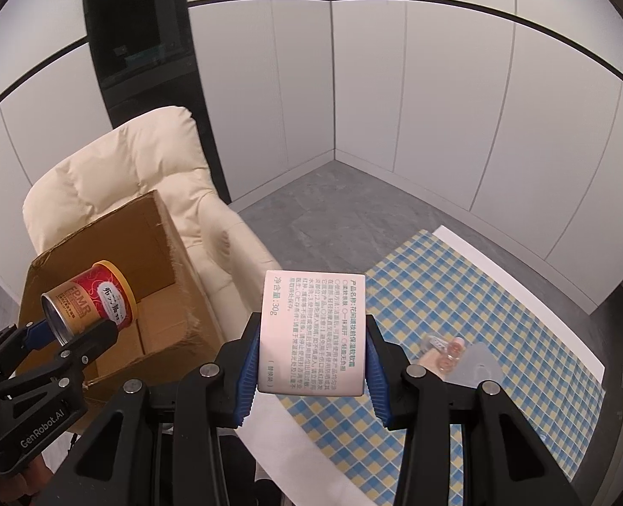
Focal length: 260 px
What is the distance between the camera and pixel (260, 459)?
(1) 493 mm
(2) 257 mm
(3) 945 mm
(2)
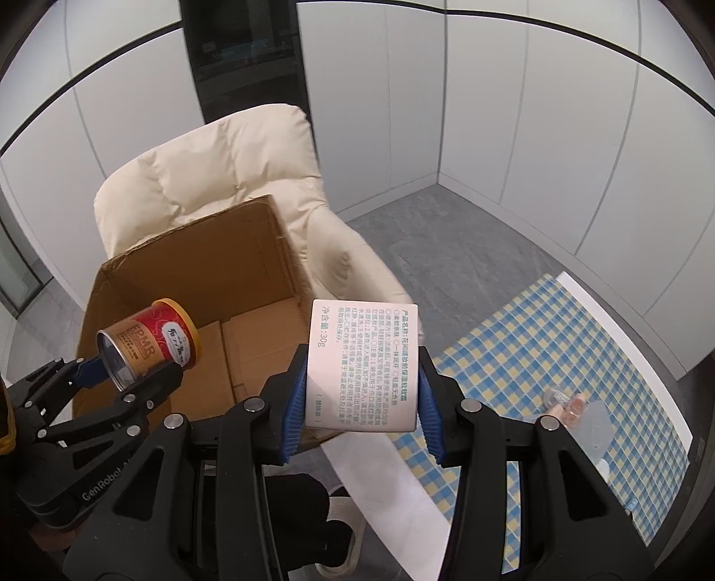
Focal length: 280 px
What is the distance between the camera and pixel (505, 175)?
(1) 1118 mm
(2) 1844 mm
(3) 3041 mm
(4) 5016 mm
(1)
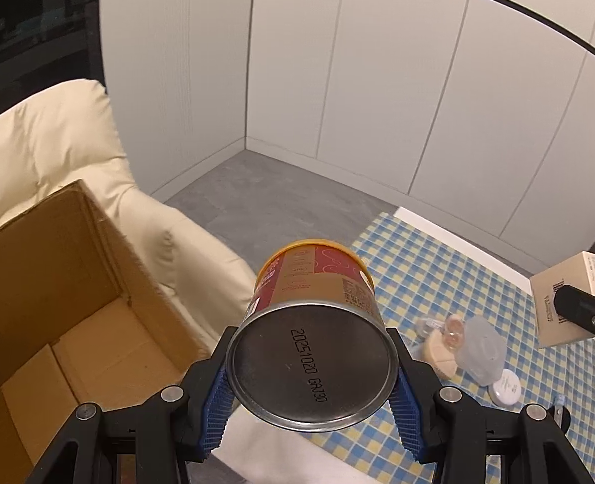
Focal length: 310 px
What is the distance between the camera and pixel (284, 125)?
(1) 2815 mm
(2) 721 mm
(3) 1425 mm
(3)
